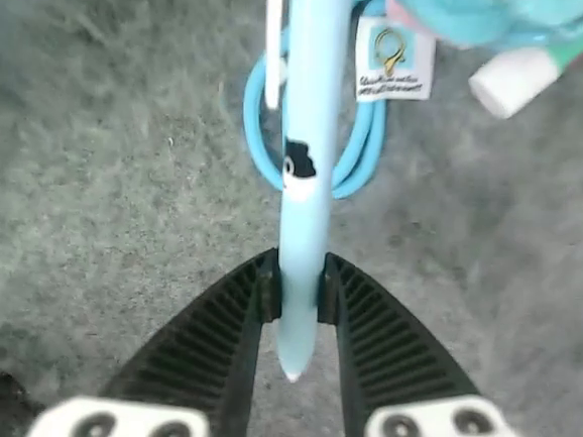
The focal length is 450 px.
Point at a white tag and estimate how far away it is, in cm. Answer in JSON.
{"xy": [395, 53], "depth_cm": 16.5}
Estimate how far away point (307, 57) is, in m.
0.10
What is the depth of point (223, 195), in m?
0.18
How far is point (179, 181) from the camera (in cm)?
17.5
